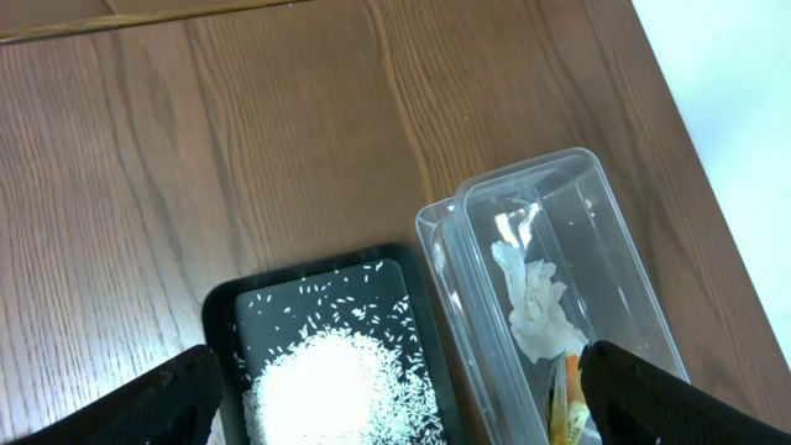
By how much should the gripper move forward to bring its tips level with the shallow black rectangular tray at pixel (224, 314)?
8.6 inches or so.
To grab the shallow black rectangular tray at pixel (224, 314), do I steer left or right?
Looks like left.
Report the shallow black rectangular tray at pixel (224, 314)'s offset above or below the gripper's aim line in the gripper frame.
Move the gripper 6.4 inches down.
